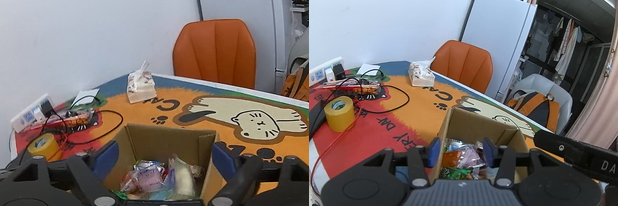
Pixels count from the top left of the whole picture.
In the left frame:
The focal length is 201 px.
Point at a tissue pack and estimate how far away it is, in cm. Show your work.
Location: (139, 87)
Opposite edges: (127, 85), (153, 79)
Span in pixels = √((153 − 127)² + (85 − 79)²) = 27 px
Actual span ≈ 8.7 cm
Depth = focal length × actual span ÷ span in pixels = 201 × 8.7 ÷ 27 = 64.8 cm
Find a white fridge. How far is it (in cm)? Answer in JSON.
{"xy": [239, 0], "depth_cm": 99.5}
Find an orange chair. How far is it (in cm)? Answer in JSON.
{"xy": [215, 51], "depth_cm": 111.6}
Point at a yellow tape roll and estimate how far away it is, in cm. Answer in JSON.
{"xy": [44, 147], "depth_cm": 39.5}
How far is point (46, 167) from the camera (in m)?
0.076
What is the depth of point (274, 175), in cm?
8.4
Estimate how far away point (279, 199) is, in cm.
5.2
